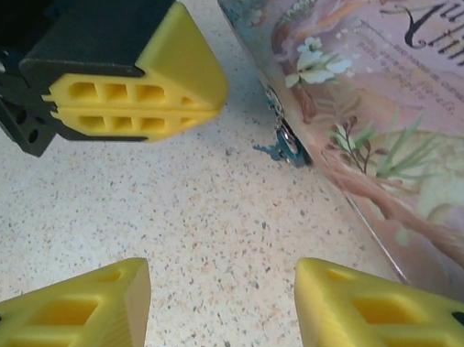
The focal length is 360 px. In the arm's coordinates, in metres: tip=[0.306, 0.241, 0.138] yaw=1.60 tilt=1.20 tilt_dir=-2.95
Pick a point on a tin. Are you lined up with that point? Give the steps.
Tin: pixel (399, 83)
Spot straight below the gripper: (271, 316)
Error right in the image ~ 0.069 m
Error up in the image ~ 0.086 m
Image right, in the arm's axes = (cos(yaw), sin(yaw)) = (cos(1.60), sin(1.60)) = (-0.029, 1.000)
Image up, in the arm's axes = (-sin(yaw), cos(yaw)) = (-1.000, -0.029)
Move = error right * image right + error up * image up = 0.069 * (-0.029, 1.000) + 0.086 * (-1.000, -0.029) = (-0.088, 0.067) m
Target = tip + move = (0.306, 0.241) + (-0.088, 0.067) = (0.218, 0.308) m
Length of the move = sqrt((-0.088)**2 + 0.067**2) = 0.111 m
Lined up (within 0.02 m)? 0.111 >= 0.02, so no
